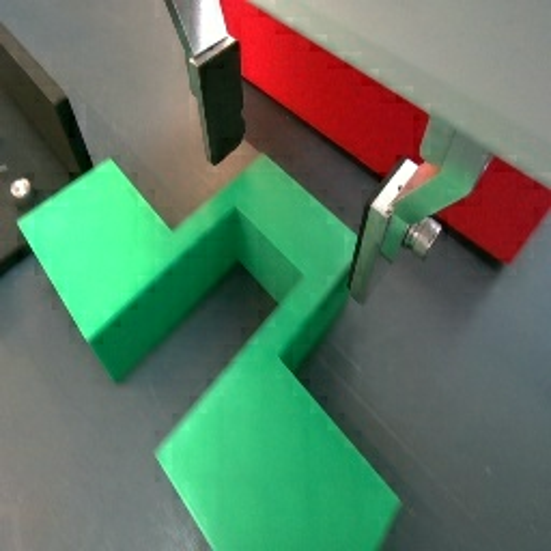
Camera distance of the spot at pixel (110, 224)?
approx. 5.6 inches
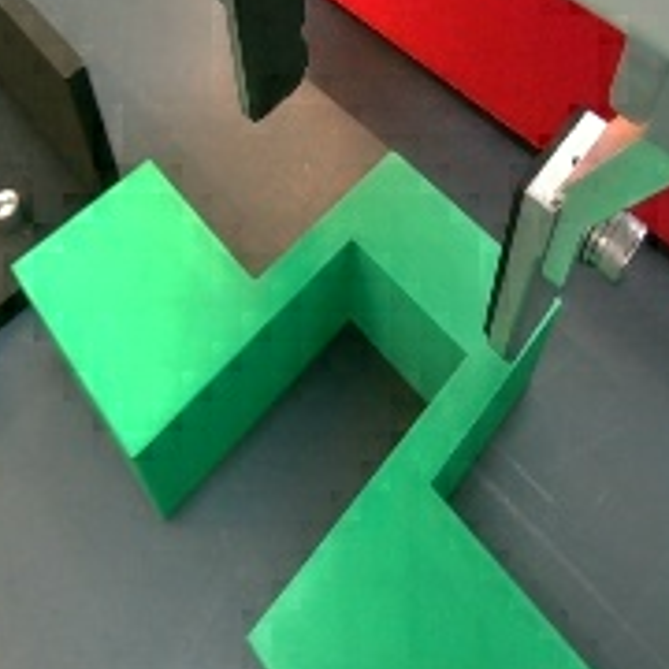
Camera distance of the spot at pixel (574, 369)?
approx. 7.0 inches
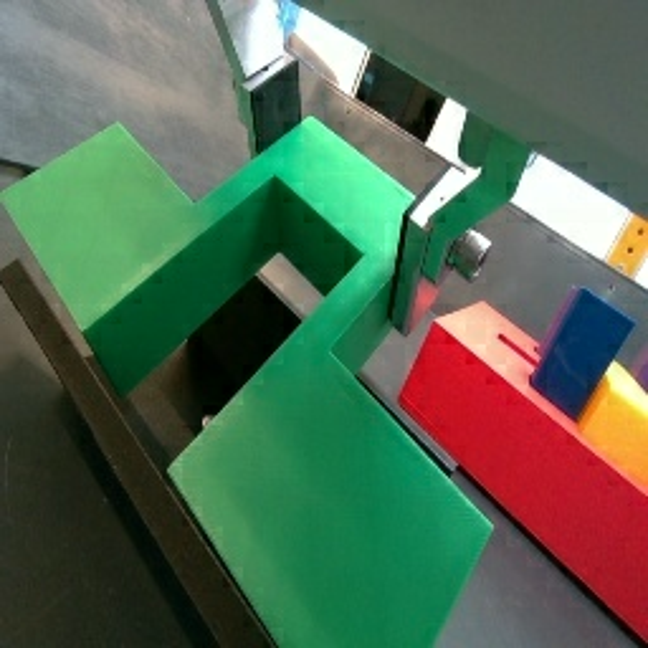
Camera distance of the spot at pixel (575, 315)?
approx. 9.5 inches
